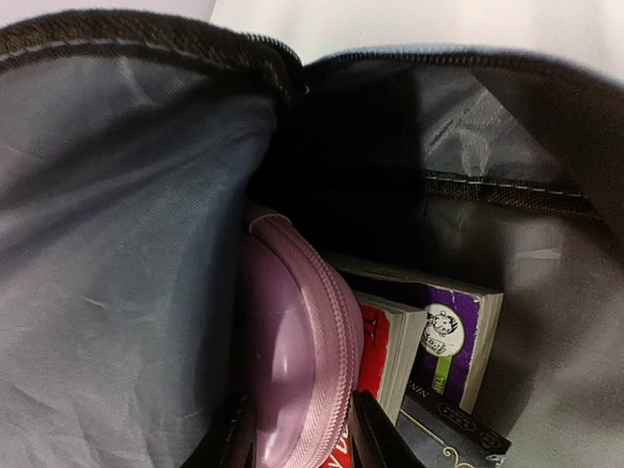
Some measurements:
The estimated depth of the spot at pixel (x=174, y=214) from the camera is 8.3 cm.
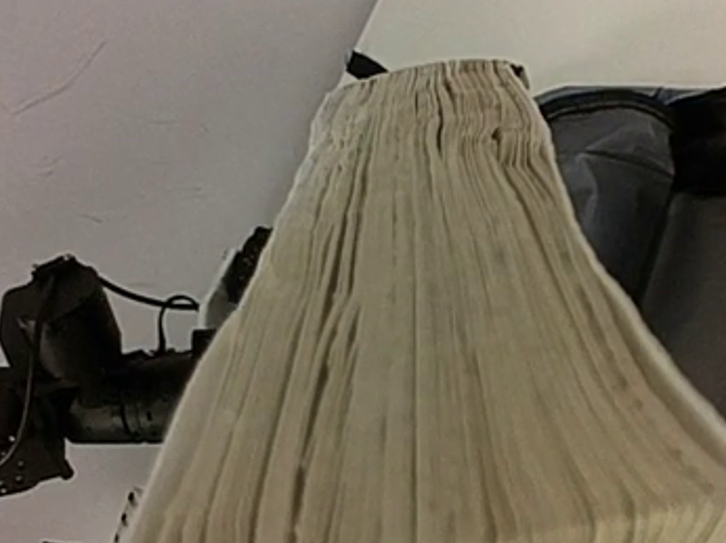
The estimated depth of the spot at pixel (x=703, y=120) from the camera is 31.2 cm.
